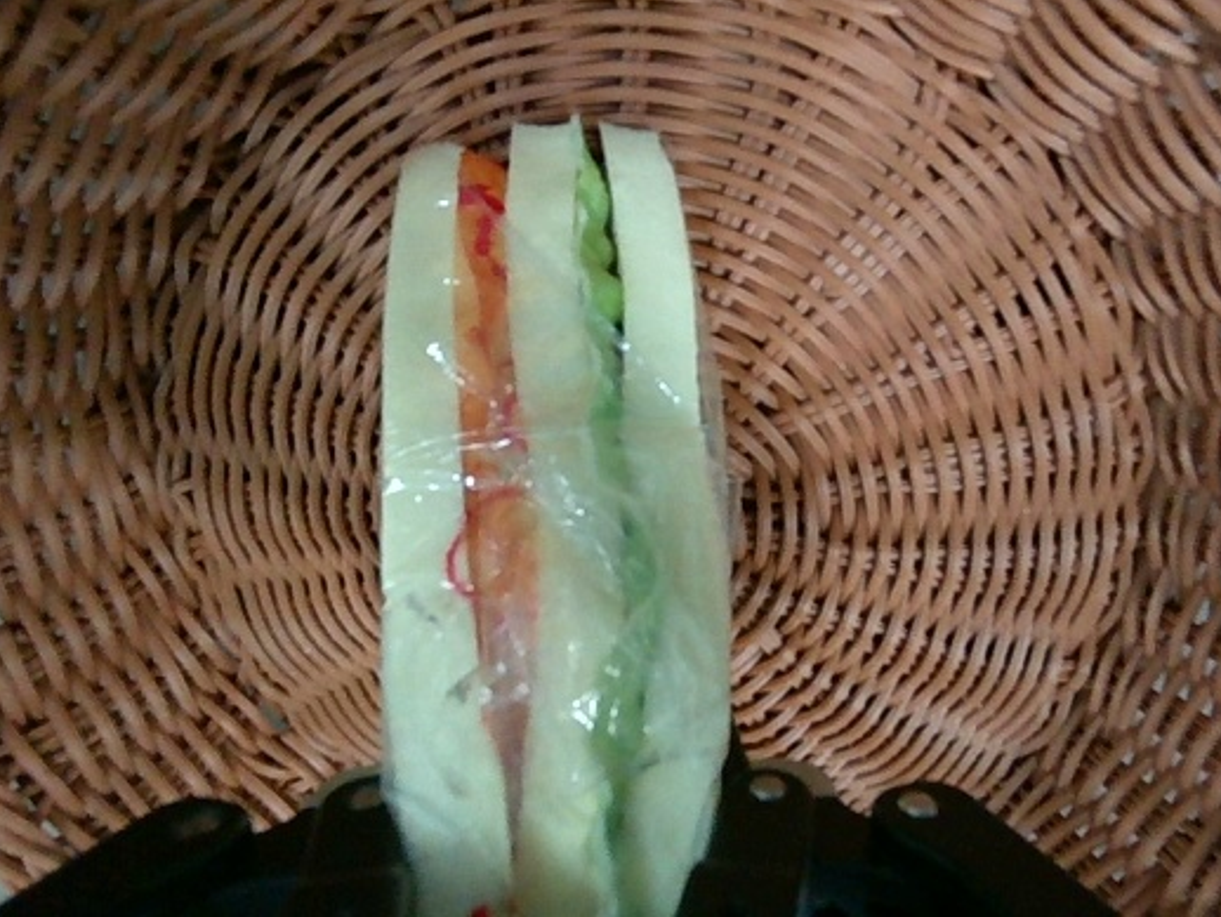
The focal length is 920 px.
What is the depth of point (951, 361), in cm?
19.9
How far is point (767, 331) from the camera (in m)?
0.20
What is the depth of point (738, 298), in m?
0.20
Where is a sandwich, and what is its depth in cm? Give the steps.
Position in the image: (552, 538)
Endpoints: (380, 518), (727, 518)
Span in the image = 727 - 380 = 347 px
Actual span ~ 4.6 cm
Depth = focal length * actual span / span in the image = 920 * 4.6 / 347 = 12.2 cm
